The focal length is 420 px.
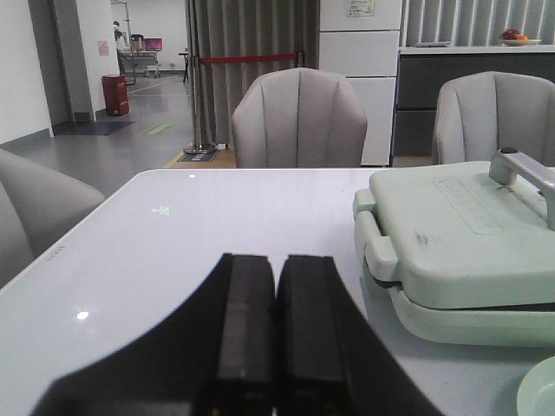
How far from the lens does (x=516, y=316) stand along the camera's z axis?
13.42 inches

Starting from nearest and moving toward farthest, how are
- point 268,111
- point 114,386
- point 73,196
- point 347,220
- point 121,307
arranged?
point 114,386 → point 121,307 → point 347,220 → point 73,196 → point 268,111

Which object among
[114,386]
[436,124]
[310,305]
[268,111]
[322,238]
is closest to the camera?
[114,386]

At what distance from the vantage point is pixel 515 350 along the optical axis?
0.384 m

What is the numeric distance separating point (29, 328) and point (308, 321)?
44.5 centimetres

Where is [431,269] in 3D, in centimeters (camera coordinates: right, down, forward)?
(12.4, 6.6, 34.5)

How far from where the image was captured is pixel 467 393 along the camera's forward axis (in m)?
0.340

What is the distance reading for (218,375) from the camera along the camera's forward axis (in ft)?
0.237

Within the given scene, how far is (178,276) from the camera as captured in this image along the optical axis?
52.1 centimetres

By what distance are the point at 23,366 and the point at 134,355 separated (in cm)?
39.3

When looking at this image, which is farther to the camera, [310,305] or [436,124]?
[436,124]

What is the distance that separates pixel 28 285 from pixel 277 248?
307 millimetres

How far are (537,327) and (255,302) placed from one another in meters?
0.339

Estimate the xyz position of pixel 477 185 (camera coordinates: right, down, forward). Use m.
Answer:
(0.221, -0.004, 0.474)

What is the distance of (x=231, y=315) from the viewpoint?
0.088 meters

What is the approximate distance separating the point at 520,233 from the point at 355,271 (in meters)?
0.194

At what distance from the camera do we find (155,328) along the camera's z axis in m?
0.079

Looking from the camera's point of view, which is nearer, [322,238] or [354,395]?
[354,395]

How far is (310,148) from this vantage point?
5.286ft

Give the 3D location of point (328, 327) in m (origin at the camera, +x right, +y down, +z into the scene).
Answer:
(0.010, 0.027, 0.084)

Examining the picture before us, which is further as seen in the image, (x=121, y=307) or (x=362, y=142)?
(x=362, y=142)

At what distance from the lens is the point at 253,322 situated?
0.086 metres

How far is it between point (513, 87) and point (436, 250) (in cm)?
118.7
